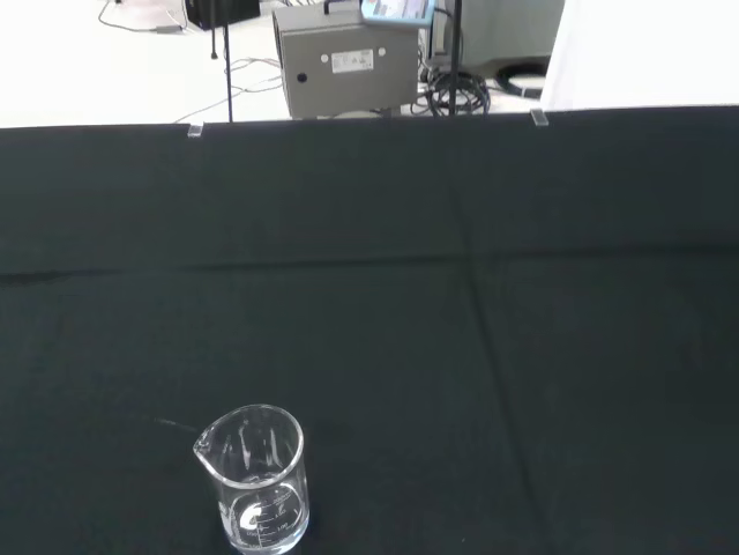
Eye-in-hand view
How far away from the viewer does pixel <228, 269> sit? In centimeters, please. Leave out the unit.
77.6
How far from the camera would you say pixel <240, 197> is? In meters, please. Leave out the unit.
0.887
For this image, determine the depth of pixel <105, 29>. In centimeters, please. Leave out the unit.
295.5
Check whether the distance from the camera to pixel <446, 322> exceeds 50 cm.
yes
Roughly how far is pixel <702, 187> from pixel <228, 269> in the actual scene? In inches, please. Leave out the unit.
23.4
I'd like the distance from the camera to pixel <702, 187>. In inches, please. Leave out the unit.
35.1
